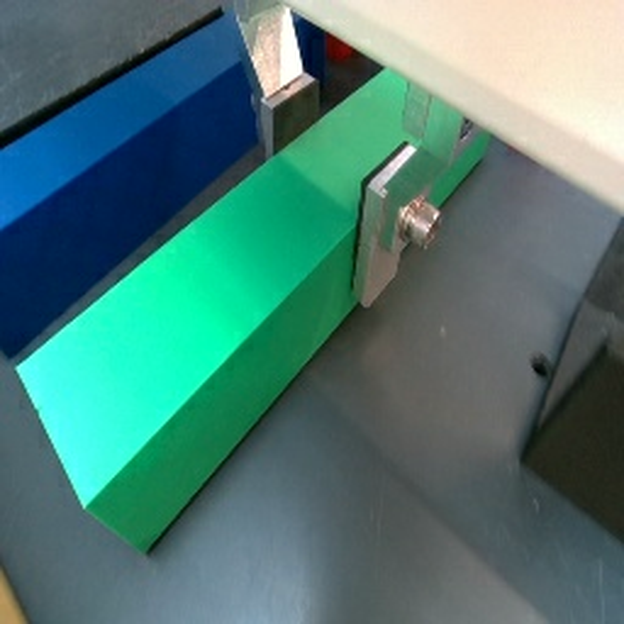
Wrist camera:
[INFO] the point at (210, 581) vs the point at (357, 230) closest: point at (210, 581)
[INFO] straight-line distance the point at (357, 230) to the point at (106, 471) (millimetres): 92
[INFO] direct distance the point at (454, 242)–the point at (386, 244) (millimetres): 57
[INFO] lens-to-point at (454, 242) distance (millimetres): 169
